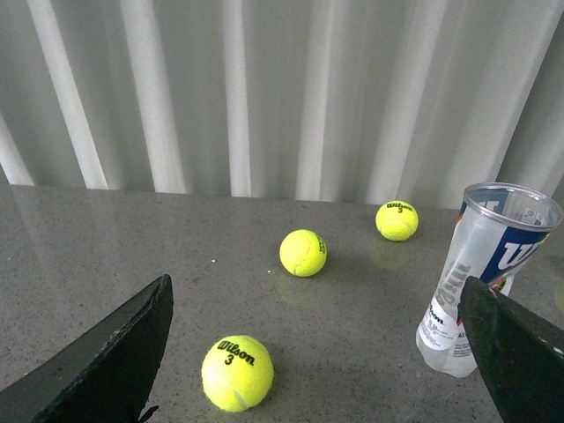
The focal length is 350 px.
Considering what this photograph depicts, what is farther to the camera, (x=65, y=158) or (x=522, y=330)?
(x=65, y=158)

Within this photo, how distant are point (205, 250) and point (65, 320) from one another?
209 millimetres

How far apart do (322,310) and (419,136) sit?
37.9cm

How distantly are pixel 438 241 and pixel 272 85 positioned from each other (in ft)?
1.312

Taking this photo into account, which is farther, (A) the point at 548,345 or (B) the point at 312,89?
(B) the point at 312,89

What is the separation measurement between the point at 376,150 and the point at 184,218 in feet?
1.251

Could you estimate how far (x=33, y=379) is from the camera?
0.062 meters

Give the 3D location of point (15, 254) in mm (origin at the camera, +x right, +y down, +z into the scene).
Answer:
(-402, 57, 526)

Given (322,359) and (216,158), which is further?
(216,158)

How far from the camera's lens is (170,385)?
1.177 ft

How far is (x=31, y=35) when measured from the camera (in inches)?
22.58

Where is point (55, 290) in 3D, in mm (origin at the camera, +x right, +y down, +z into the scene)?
(-301, 98, 464)

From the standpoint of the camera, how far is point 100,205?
0.661m

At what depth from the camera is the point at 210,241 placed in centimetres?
58.1

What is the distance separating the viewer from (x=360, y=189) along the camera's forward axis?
2.388 feet

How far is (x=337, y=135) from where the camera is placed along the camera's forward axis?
0.641m

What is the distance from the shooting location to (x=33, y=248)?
538mm
